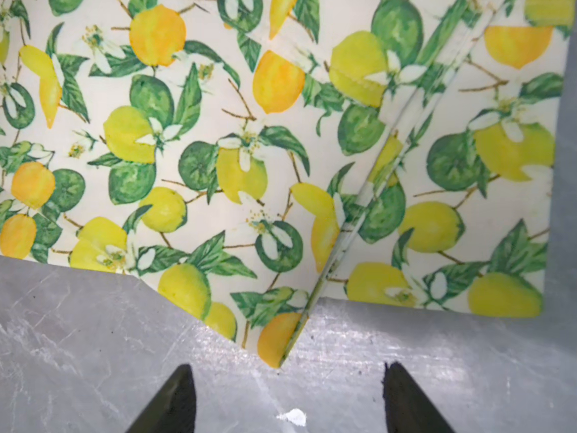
Question: Tool tip moves 3 cm along its heading. Still short of the lemon-print skirt afterwards?
Answer: yes

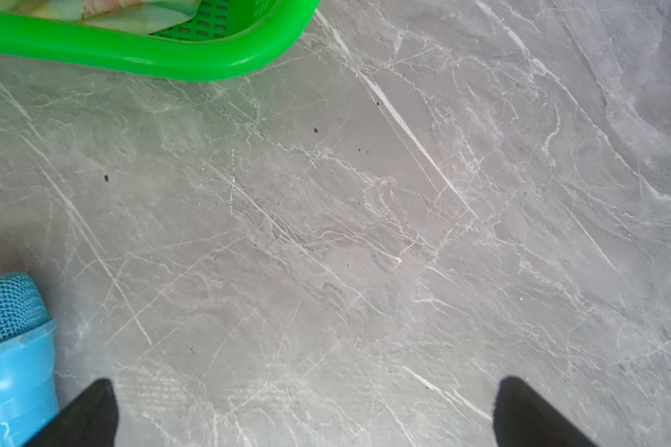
Question: Tool tip moves 30 cm along its heading. Still short of the green basket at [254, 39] afterwards?
Answer: no

